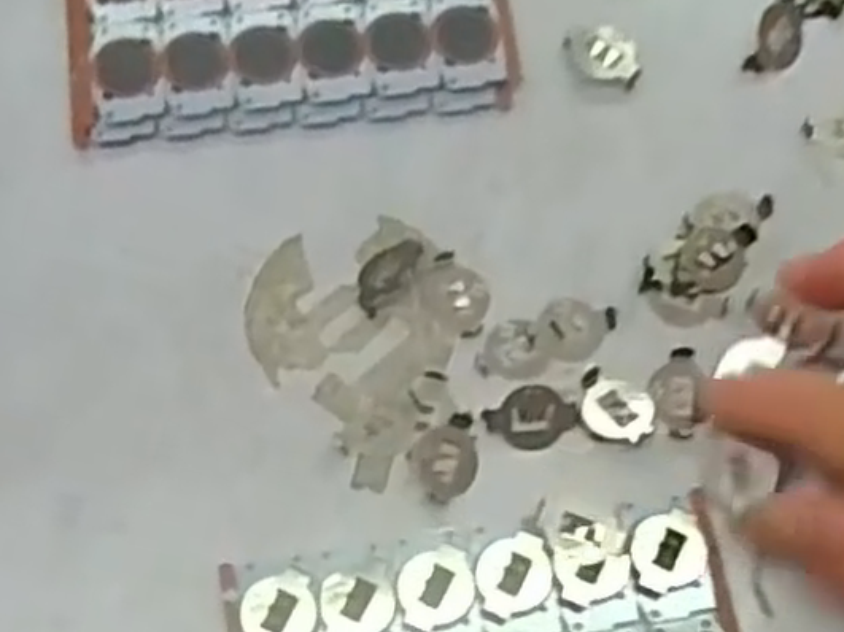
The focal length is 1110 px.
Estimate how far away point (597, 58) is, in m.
0.294
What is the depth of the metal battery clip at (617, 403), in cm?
27.1
